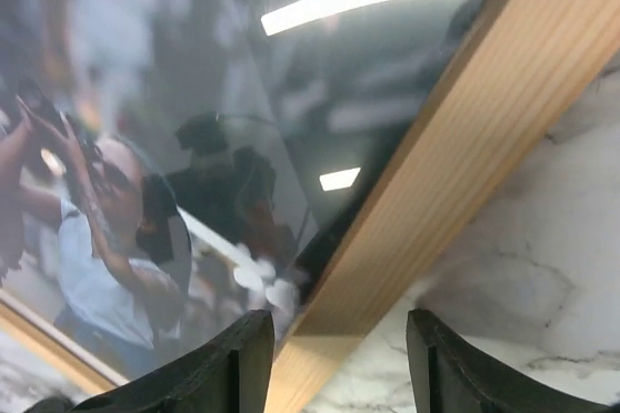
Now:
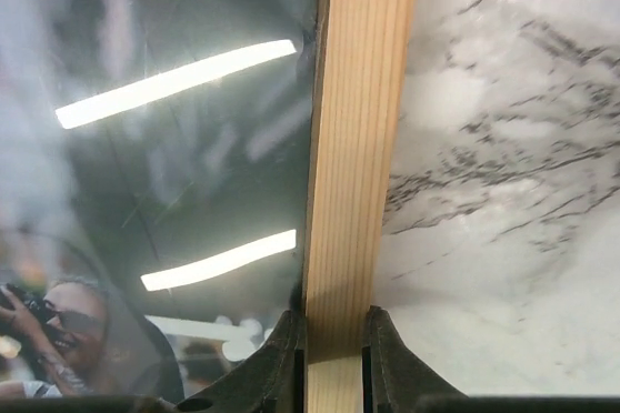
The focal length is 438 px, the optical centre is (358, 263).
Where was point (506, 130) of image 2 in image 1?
out of view
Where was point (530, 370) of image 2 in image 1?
out of view
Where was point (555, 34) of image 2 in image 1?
out of view
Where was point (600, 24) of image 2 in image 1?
out of view
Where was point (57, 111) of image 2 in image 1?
out of view
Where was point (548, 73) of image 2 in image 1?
out of view
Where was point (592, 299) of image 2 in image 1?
out of view
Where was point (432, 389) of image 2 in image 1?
on the gripper
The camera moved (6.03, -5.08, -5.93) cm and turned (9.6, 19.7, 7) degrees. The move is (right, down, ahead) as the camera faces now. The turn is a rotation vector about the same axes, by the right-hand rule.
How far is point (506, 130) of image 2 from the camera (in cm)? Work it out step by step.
Match in image 1: out of view, so can't triangulate
Depth ≈ 13.1 cm
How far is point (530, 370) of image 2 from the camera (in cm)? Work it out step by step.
Match in image 1: out of view, so can't triangulate
Depth ≈ 17.0 cm
